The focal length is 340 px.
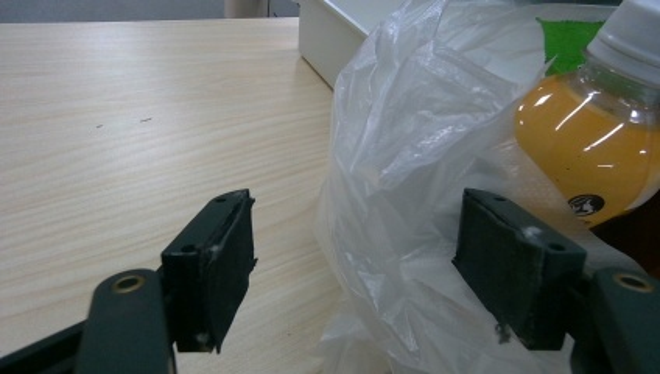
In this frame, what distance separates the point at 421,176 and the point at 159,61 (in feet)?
1.116

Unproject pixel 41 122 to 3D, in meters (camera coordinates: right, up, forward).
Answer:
(-0.218, 0.049, 0.253)

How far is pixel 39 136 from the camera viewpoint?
0.243 m

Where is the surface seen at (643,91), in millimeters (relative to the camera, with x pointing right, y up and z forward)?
(94, 29, 100)

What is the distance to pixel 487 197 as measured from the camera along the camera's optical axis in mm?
92

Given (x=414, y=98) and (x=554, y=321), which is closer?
(x=554, y=321)

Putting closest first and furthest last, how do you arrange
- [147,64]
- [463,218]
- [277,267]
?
[463,218]
[277,267]
[147,64]

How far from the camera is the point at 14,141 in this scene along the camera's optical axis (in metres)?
0.235

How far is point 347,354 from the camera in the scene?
0.571 feet

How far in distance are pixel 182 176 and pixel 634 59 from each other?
24.2 centimetres

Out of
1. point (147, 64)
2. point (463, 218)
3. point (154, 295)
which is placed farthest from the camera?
point (147, 64)

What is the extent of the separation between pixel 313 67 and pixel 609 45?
31.5cm

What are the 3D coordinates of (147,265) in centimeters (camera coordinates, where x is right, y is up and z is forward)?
(-10.3, -4.4, 18.9)

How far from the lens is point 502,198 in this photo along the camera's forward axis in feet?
0.299

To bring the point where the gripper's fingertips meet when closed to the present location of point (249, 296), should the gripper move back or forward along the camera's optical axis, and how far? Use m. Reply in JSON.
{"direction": "forward", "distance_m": 0.074}

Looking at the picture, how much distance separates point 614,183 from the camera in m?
0.108

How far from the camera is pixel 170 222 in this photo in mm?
212

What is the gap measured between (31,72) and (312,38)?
26.0 centimetres

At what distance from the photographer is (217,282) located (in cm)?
7.3

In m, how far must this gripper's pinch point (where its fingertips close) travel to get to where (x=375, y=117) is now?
0.036

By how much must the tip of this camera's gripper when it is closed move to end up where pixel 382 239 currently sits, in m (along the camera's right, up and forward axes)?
(0.008, -0.010, 0.002)

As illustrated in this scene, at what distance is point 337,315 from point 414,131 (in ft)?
0.401

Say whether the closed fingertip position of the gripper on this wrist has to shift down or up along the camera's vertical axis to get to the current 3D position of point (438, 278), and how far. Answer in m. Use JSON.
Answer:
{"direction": "down", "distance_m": 0.021}

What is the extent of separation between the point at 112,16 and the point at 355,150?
7.382 feet

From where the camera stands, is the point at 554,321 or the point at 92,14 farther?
the point at 92,14

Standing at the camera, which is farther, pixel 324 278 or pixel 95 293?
pixel 324 278

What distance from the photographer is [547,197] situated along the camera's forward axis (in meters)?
0.099
